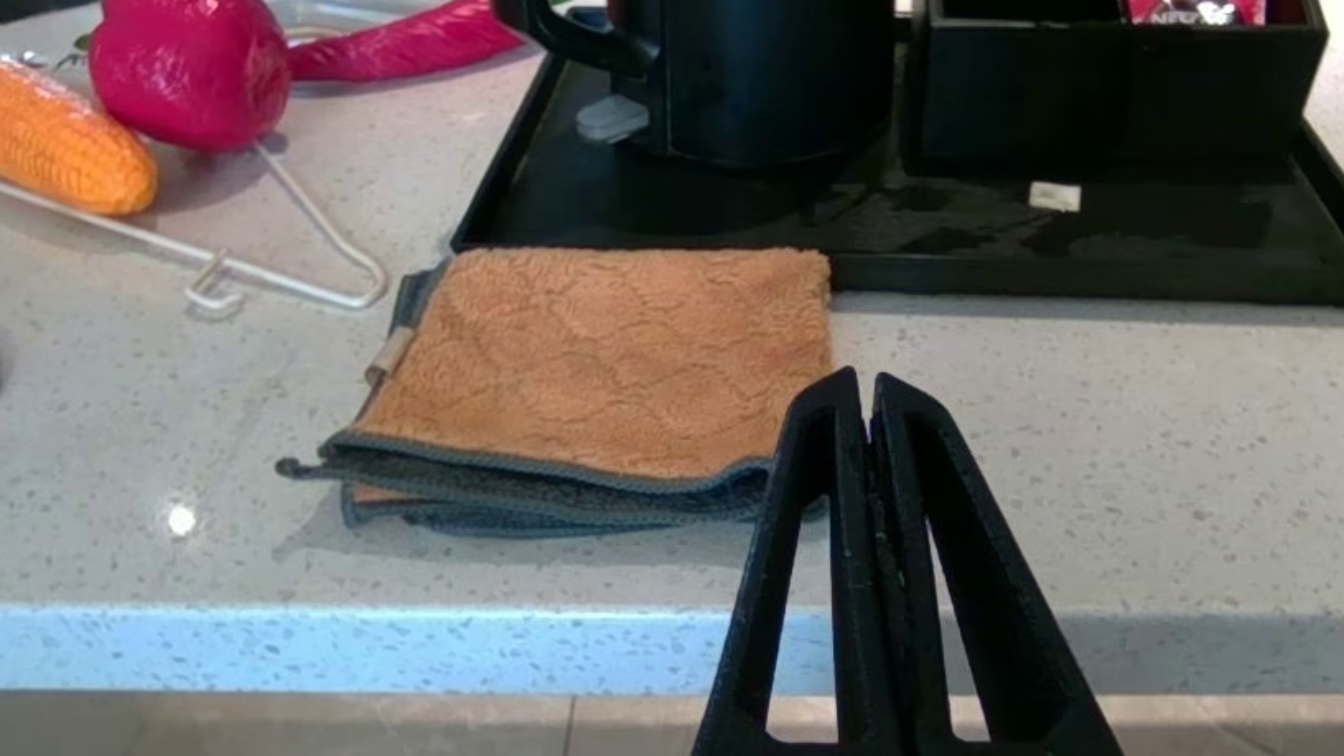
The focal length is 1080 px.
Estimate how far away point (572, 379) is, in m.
0.336
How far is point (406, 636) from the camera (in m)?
0.297
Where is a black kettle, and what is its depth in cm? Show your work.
Location: (746, 43)
Edges: (498, 14), (891, 14)
Size in pixels = 891 - 498 = 393 px
Physical size ~ 16.7 cm
Depth = focal length * physical size / size in pixels = 1080 * 16.7 / 393 = 45.9 cm
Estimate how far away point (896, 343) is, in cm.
38.8
